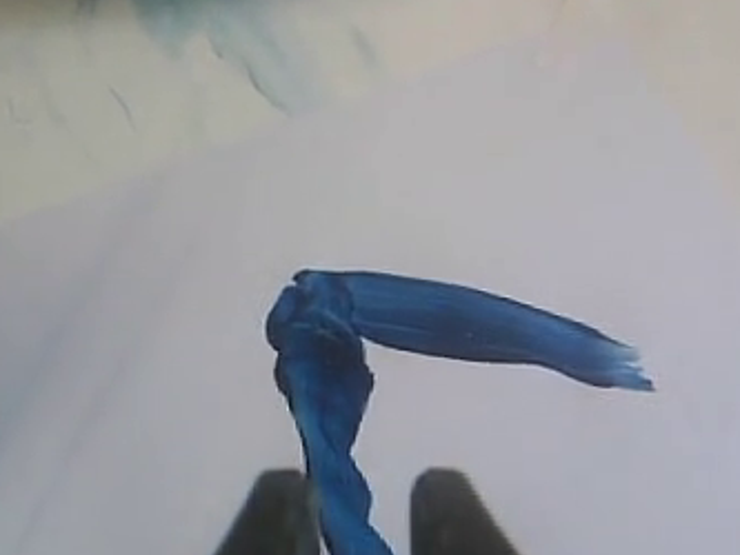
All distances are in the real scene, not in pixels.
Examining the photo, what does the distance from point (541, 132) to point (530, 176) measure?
0.062 ft

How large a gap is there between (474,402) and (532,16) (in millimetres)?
155

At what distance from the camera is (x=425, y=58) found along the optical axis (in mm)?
404

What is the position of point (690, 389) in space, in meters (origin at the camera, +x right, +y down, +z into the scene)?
(0.102, 0.036, 0.354)

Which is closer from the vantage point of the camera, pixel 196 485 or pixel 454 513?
pixel 454 513

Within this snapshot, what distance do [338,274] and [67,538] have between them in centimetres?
11.9

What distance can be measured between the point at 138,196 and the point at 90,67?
5.7cm

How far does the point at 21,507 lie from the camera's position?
32.9cm

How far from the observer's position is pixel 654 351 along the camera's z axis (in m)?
0.359

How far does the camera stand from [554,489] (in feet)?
1.110

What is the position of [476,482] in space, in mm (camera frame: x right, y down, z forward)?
(33, 63, 338)

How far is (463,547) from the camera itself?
9.9 cm

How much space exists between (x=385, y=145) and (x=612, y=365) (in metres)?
0.109

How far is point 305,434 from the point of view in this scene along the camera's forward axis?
341 mm

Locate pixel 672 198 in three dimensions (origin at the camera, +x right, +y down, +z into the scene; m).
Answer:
(0.105, -0.027, 0.383)

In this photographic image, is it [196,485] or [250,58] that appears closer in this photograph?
[196,485]

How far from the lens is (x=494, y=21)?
412 millimetres

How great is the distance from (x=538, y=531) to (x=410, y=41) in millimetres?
184

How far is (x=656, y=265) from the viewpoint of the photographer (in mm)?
372

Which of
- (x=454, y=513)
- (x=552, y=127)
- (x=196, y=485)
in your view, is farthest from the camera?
(x=552, y=127)

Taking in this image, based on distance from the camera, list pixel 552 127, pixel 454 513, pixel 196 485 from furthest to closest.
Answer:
pixel 552 127 > pixel 196 485 > pixel 454 513

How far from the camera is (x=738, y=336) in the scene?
0.362 m

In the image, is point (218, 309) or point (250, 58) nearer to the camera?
point (218, 309)
